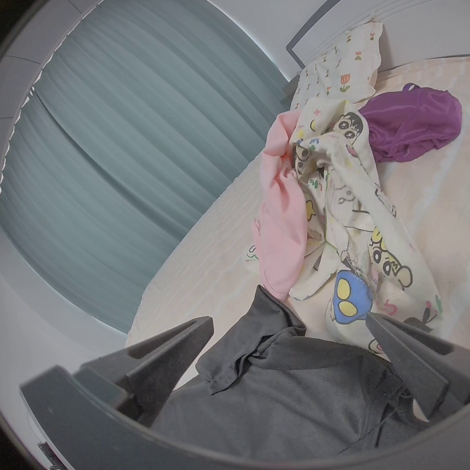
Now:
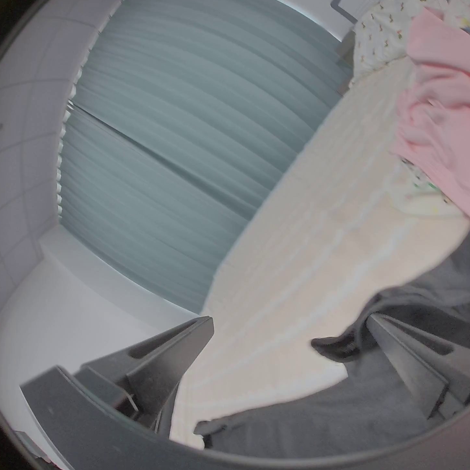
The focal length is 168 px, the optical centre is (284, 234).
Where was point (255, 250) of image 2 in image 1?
[175, 275]
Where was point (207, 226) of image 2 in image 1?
[137, 242]
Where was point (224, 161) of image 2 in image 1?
[161, 180]
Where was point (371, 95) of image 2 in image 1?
hidden
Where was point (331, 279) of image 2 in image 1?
[209, 306]
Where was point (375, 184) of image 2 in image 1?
[248, 240]
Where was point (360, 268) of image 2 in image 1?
[223, 301]
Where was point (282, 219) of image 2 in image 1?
[197, 251]
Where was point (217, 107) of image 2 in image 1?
[163, 126]
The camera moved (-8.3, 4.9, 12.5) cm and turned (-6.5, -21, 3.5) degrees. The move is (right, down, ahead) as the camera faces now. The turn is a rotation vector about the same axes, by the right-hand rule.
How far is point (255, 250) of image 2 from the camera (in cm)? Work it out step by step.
Same point in image 1: (175, 275)
Lens distortion: too large to triangulate
Depth by eye: about 61.4 cm
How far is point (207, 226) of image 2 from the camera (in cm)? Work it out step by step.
Same point in image 1: (137, 242)
Lens distortion: too large to triangulate
Depth by eye: about 147.0 cm
